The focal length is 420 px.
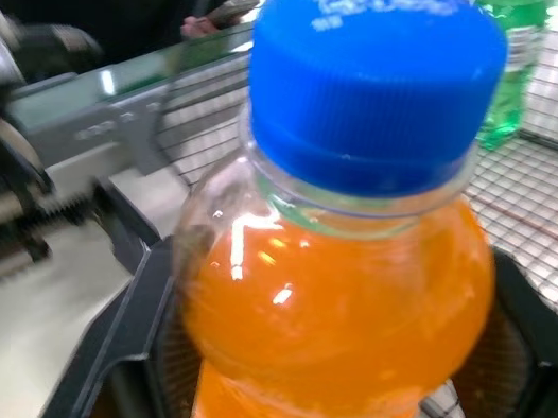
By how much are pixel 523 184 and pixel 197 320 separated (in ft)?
1.06

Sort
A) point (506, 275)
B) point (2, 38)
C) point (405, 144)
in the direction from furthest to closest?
1. point (2, 38)
2. point (506, 275)
3. point (405, 144)

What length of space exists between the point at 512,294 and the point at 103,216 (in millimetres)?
166

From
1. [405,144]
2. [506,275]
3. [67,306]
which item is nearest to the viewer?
[405,144]

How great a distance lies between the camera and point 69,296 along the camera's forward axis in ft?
0.87

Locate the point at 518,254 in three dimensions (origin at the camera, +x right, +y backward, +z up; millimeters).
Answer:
(154, -268, -29)

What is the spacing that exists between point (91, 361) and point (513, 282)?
0.07 meters

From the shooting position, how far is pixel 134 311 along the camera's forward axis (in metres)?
0.06

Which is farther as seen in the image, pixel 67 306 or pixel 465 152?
pixel 67 306

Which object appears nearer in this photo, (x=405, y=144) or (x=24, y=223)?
(x=405, y=144)

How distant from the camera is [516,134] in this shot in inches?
14.32

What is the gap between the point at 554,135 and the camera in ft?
1.18

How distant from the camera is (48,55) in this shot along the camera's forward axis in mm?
146

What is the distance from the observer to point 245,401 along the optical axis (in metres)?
0.08

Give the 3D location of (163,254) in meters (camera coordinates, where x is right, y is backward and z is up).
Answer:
(-0.020, -0.074, -0.008)

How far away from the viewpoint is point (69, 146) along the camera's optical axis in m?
0.33

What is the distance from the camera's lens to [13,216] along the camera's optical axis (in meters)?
0.15

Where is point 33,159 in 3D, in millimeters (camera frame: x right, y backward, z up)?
(-84, -143, 17)

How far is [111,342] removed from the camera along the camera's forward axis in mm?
61

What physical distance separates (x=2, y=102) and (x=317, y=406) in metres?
0.14

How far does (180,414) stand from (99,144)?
32.0 cm

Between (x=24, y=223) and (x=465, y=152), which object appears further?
(x=24, y=223)

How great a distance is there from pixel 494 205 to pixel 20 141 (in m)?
0.29
